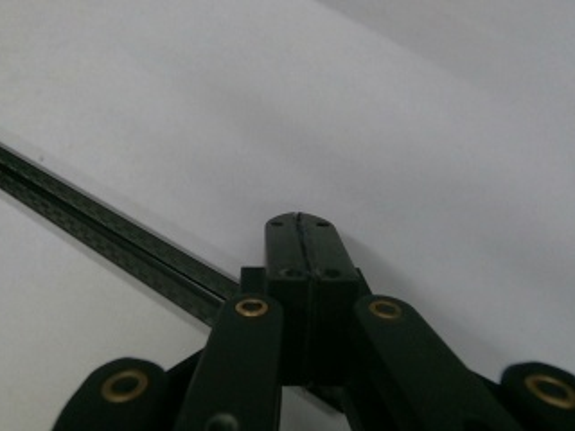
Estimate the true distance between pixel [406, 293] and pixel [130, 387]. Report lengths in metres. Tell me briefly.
Close to 0.083 meters.
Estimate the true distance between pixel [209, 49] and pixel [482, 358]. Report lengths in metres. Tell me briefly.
Close to 0.130 meters.
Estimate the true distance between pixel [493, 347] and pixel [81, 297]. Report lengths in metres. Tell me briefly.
Close to 0.110 meters.
